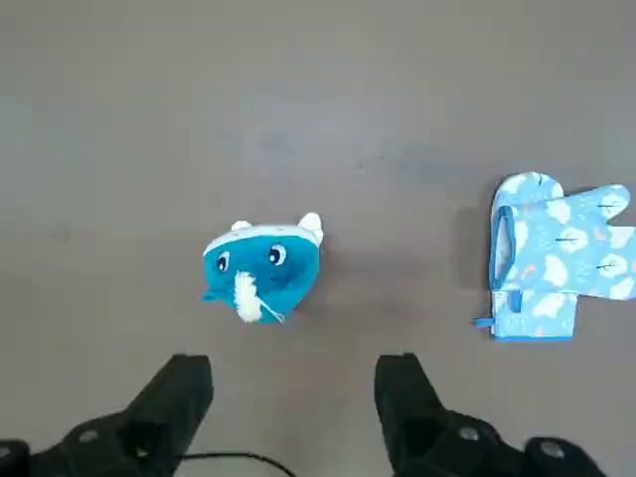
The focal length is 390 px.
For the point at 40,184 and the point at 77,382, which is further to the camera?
the point at 77,382

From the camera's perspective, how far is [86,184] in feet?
1.900

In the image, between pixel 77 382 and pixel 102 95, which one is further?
pixel 77 382

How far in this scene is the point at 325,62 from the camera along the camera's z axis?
1.835 feet

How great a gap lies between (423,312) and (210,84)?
47.6 centimetres

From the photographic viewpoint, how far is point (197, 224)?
0.589 metres

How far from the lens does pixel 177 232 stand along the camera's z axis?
1.938 feet

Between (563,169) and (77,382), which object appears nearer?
(563,169)

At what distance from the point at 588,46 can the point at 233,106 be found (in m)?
0.531

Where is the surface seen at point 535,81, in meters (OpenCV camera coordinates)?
(0.318, -0.239, 0.566)

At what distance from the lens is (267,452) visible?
64.5 cm

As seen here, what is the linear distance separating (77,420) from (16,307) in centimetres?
21.0

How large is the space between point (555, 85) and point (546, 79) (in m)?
0.017

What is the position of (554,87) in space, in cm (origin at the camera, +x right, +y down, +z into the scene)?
(34.7, -23.1, 56.7)

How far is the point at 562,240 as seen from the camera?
554mm

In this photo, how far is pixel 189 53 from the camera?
1.821 ft

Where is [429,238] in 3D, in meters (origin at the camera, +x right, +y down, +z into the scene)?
(0.169, -0.006, 0.596)

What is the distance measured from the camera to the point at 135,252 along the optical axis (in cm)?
59.4

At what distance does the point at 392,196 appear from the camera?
0.587 metres

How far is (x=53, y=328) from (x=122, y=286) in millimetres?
136

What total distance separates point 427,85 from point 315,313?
38.5 cm
